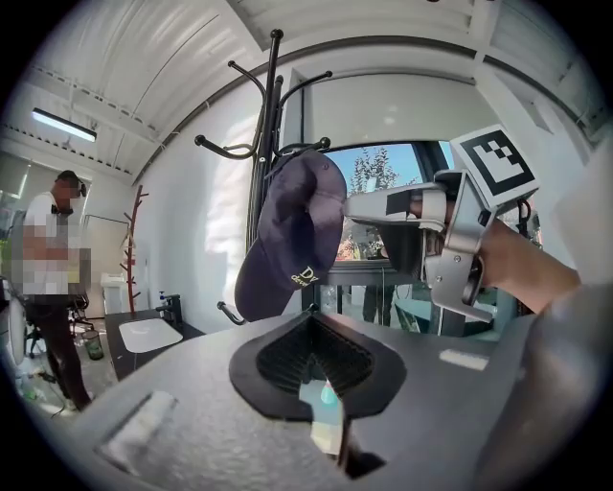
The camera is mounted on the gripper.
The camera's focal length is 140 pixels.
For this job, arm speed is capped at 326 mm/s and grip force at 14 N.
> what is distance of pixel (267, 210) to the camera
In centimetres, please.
Around 17.1 centimeters.
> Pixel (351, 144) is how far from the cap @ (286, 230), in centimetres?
Around 75.2 centimeters.
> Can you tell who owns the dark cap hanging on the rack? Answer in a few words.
No, the photo can't show that.
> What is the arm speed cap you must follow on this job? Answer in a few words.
326 mm/s
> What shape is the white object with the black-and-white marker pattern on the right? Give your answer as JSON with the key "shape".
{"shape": "cube"}
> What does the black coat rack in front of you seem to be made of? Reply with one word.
Metal
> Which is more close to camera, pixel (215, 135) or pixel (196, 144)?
Pixel (196, 144).
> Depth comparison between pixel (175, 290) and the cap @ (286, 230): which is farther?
Pixel (175, 290).
